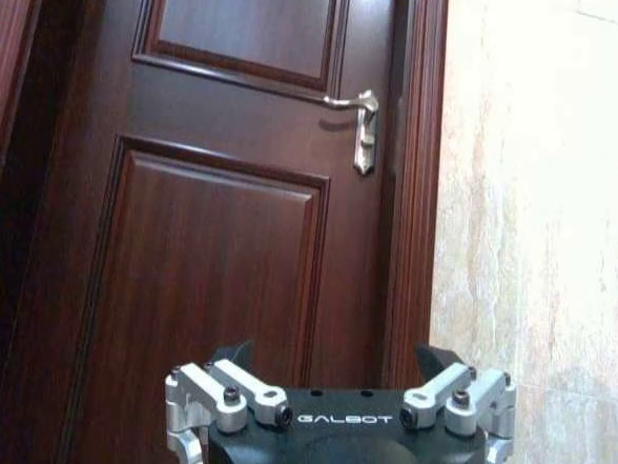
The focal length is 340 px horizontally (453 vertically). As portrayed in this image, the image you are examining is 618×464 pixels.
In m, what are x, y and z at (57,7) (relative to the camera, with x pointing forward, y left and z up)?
(0.642, 0.466, 0.311)

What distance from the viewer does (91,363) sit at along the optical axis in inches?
25.08

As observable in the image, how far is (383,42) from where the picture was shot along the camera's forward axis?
0.773 metres

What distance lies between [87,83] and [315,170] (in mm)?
479

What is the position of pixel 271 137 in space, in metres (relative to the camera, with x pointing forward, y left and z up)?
(0.720, 0.078, 0.149)

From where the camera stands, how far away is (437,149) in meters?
0.625

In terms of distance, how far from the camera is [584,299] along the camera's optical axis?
24.22 inches

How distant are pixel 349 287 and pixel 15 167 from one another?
0.613m

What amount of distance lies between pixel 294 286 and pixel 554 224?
507 millimetres

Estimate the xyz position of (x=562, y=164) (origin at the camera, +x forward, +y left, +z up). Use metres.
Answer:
(0.654, -0.498, 0.099)

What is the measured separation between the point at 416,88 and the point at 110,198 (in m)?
0.616

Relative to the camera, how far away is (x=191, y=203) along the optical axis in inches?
27.14

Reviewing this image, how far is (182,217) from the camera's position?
2.246ft

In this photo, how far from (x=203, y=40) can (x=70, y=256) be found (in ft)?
1.373

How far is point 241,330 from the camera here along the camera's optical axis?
666 mm

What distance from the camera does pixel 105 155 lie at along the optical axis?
68.4cm

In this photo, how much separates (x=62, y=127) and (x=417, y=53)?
2.295 feet

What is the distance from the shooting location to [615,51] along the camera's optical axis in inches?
27.54
